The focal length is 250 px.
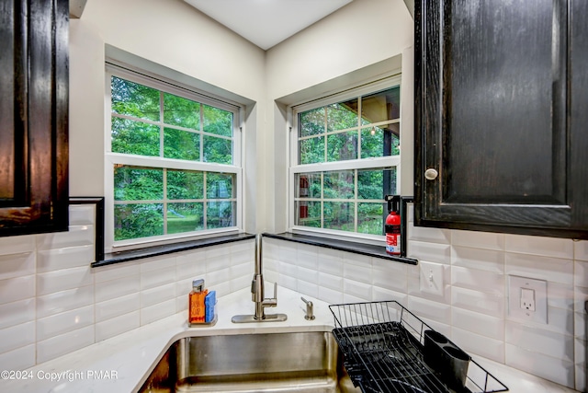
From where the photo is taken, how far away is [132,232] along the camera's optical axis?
51.7 inches

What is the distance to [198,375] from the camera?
1115 mm

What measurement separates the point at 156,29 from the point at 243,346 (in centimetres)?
157

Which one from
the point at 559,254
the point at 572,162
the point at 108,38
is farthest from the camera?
the point at 108,38

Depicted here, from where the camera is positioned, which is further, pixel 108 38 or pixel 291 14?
pixel 291 14

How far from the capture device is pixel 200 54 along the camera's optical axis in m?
1.40

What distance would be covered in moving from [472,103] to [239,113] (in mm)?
1482

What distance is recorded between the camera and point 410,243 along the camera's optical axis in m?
1.09

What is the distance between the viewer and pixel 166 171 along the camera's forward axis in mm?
1441

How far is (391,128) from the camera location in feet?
4.58

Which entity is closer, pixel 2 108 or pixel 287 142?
pixel 2 108

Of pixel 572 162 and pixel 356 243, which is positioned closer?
pixel 572 162

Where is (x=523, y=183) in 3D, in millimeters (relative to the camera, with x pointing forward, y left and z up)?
(597, -547, 31)

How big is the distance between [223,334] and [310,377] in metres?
0.44

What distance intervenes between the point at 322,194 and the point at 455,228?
1.05 meters

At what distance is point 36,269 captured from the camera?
88 cm

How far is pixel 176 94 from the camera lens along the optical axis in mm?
1488

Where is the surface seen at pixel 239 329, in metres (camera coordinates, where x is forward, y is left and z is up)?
(1.15, 0.25, -0.61)

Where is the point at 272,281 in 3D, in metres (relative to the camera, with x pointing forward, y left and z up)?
(1.67, 0.14, -0.56)

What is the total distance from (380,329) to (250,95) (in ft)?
5.01

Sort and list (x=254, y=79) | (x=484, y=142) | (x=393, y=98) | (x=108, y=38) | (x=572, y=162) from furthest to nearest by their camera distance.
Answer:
(x=254, y=79)
(x=393, y=98)
(x=108, y=38)
(x=484, y=142)
(x=572, y=162)

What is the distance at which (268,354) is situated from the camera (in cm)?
116

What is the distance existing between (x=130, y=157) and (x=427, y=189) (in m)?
1.35
